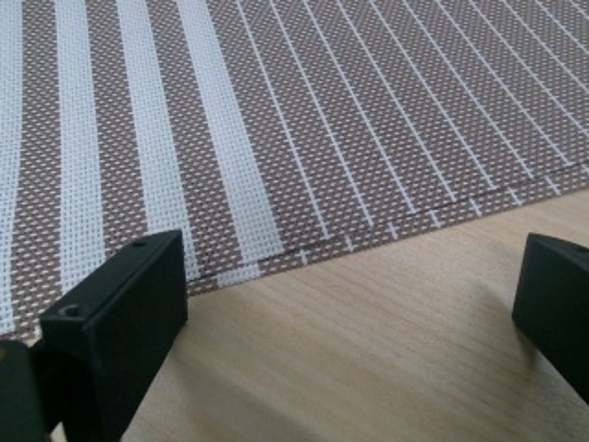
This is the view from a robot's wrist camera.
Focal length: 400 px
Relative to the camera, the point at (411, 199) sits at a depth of 11.5 centimetres.
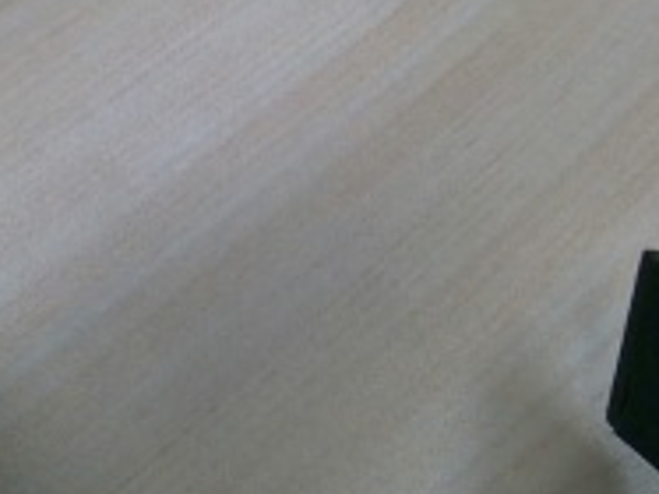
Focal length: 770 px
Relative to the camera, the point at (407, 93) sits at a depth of 13.1 centimetres.
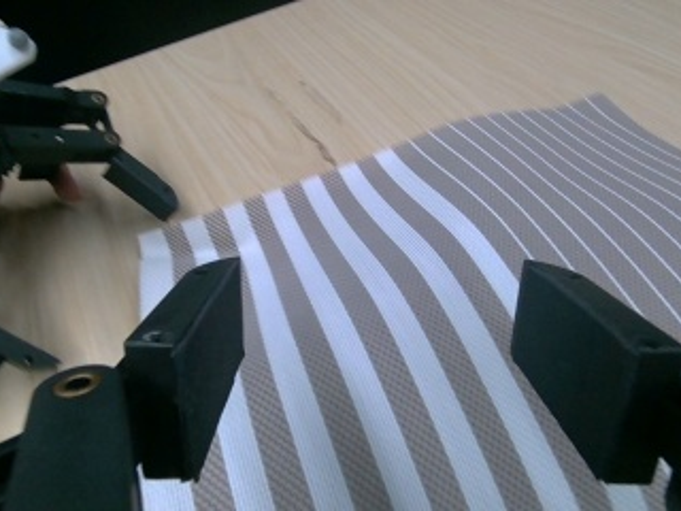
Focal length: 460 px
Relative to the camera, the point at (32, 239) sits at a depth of 26.2 centimetres.
